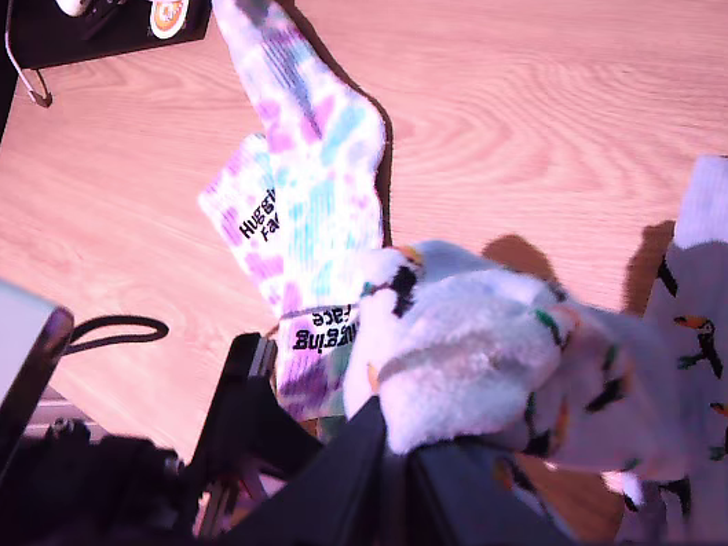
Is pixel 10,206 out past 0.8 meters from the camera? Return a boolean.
false
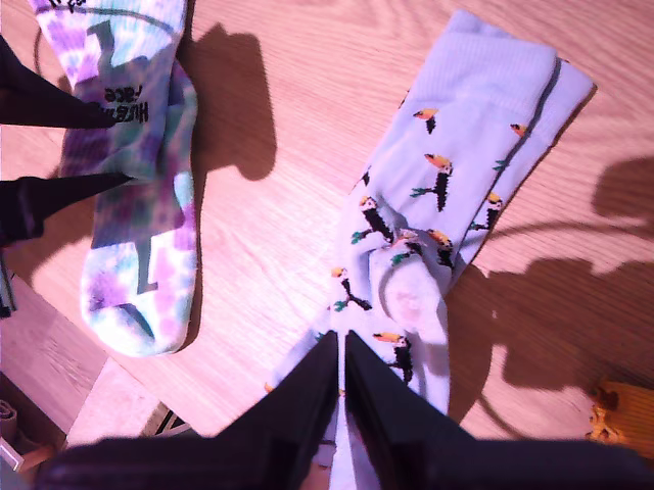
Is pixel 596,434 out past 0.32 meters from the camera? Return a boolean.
false
